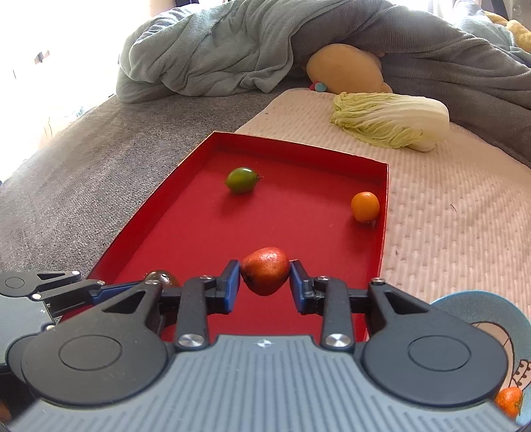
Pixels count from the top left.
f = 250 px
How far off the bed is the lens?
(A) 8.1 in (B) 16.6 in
(A)
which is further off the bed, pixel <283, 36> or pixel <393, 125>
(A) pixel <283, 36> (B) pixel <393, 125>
(A)
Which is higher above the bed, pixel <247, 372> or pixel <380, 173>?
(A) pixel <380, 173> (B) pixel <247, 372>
(B)
